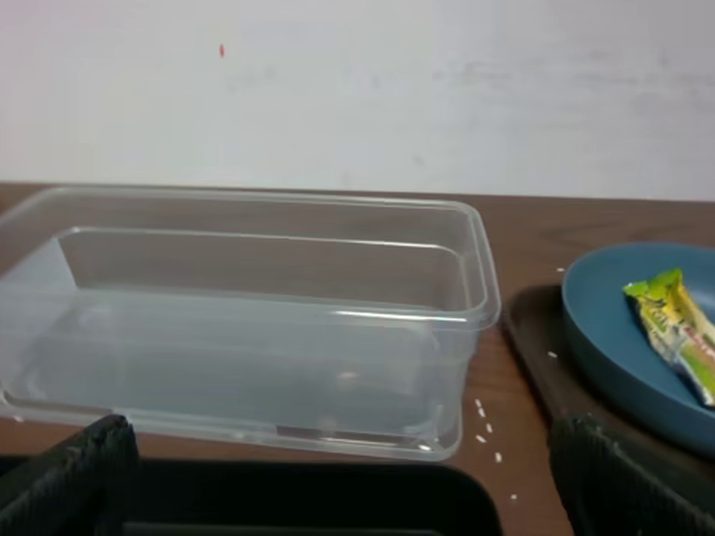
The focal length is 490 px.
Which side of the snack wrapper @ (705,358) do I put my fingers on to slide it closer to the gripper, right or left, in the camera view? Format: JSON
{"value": "right"}
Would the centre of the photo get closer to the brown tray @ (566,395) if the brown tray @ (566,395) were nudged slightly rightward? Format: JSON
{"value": "no"}
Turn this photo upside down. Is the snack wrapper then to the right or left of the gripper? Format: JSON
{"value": "left"}
